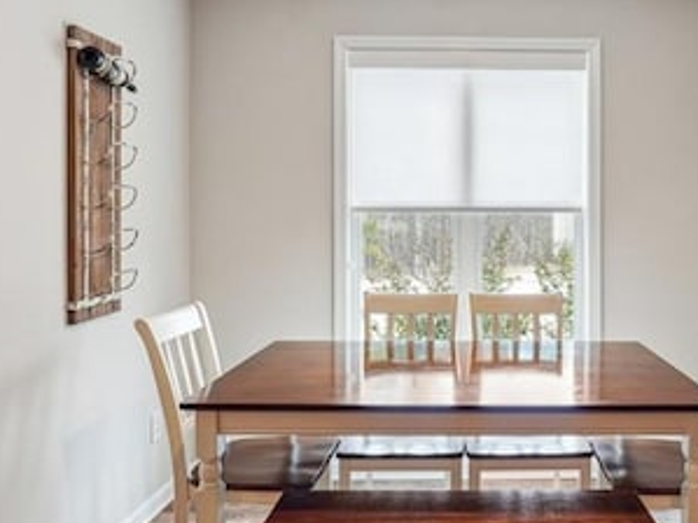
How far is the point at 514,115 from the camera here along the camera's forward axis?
349 cm

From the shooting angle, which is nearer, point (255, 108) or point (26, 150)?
point (26, 150)

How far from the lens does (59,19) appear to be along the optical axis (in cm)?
254

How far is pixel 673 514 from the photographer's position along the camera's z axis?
2.96 metres

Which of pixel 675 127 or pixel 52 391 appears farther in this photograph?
pixel 675 127

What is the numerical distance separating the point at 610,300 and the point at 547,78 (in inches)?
46.4

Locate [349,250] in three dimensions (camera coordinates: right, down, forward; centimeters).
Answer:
(2, -6, 364)

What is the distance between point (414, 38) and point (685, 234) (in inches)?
66.9

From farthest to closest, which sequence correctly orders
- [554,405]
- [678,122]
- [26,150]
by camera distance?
[678,122]
[26,150]
[554,405]

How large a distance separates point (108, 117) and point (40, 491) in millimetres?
1326

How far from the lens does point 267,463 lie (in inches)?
98.8

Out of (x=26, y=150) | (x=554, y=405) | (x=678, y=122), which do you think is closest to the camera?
(x=554, y=405)

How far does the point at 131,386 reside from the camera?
10.4 feet

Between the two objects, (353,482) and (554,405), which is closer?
(554,405)

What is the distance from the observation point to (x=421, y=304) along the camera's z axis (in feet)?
8.66

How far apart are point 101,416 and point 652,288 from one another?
8.36 ft

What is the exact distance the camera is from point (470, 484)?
253 cm

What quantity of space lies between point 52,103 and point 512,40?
209 cm

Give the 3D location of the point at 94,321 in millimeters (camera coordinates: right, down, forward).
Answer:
(-905, 212, 2805)

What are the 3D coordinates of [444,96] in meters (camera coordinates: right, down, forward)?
(0.50, -0.84, 3.53)

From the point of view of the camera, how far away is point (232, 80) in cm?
367

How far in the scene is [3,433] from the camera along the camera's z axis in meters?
2.30

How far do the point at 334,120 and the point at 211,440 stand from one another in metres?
1.93
